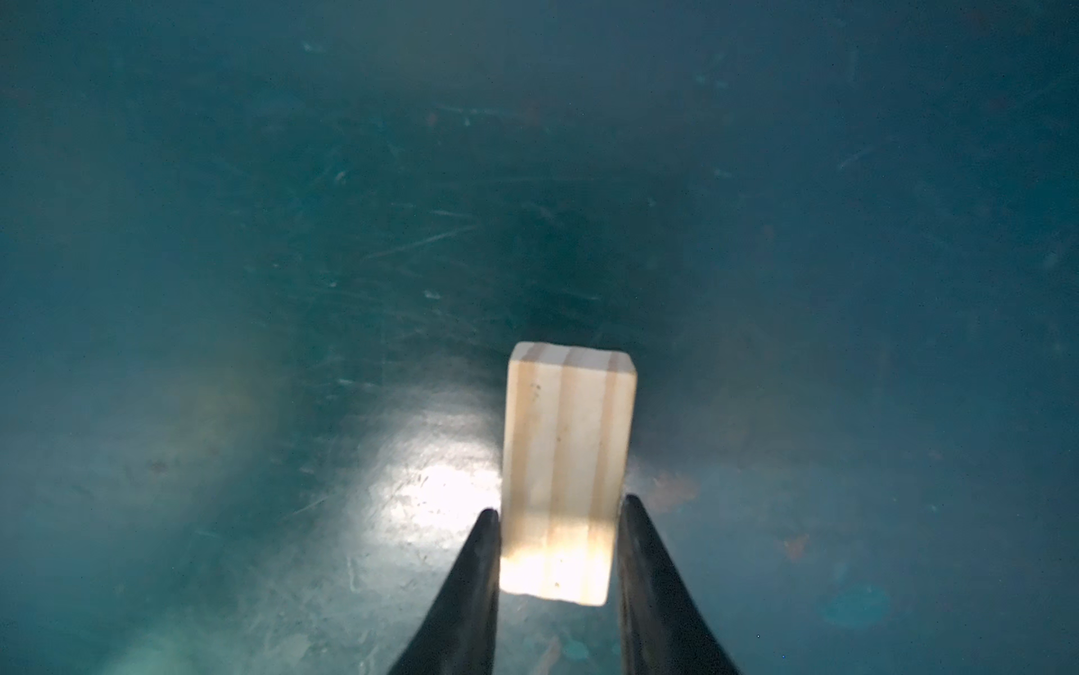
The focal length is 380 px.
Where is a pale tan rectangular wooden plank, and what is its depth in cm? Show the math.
Location: (571, 387)
Opposite edges: (544, 598), (576, 347)
Size in the image = √((576 - 544)² + (598 - 347)²) = 253 px
Real size ≈ 5.9 cm
Distance from the camera = focal length · real size / size in the image = 380 · 5.9 / 253 = 8.9 cm
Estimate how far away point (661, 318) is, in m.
0.097
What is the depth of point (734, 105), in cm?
8.6
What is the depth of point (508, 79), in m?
0.086
